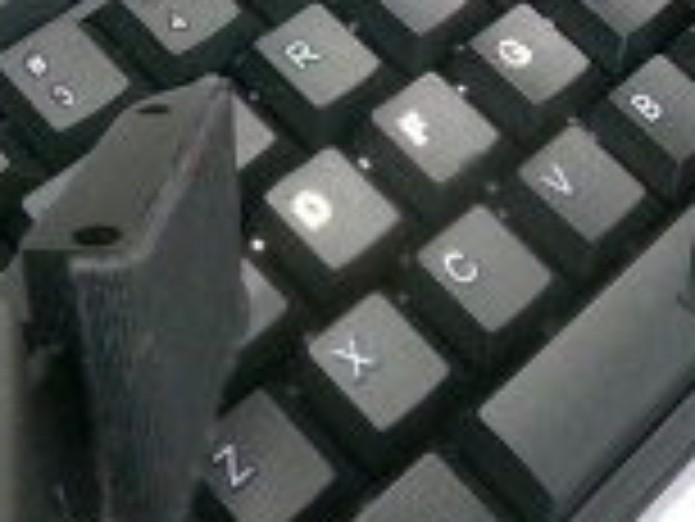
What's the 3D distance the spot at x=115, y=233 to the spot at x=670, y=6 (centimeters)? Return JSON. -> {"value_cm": 10.2}
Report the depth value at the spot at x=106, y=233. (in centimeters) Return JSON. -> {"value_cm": 8.2}
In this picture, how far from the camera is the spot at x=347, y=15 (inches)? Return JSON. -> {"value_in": 5.8}
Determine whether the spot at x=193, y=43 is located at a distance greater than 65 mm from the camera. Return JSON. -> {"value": true}
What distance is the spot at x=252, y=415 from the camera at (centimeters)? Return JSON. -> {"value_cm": 11.7}
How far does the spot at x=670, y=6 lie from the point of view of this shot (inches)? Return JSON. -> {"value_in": 5.8}
